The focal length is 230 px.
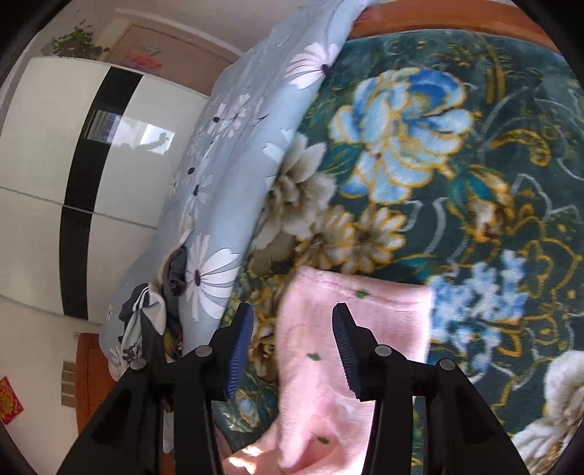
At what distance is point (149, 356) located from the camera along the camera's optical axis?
0.447 m

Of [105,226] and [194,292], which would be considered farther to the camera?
[105,226]

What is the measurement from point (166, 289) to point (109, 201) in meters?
1.240

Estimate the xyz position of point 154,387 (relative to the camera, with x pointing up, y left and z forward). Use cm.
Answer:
(-4.9, 4.9, 5.8)

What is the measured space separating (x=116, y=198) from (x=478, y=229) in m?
1.785

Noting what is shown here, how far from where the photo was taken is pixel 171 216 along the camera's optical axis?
2.995 feet

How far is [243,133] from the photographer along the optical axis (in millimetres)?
372

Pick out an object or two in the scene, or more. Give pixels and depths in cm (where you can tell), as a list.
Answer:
- grey daisy-print quilt (233, 156): 37.9 cm
- bedspread (456, 182): 15.3 cm
- white wardrobe (73, 164)

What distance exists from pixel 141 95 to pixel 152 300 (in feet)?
4.558

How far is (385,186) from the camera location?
0.699 ft

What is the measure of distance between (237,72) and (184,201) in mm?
571

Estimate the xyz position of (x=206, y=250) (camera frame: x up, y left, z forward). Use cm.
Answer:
(0.3, 15.8, 39.8)

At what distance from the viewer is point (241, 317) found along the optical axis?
0.103 meters

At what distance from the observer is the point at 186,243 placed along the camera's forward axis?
0.543m

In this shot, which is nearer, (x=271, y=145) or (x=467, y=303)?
(x=467, y=303)

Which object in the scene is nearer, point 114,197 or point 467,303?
point 467,303

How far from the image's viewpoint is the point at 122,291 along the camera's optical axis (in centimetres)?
106.1

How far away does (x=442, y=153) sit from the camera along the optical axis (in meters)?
0.163
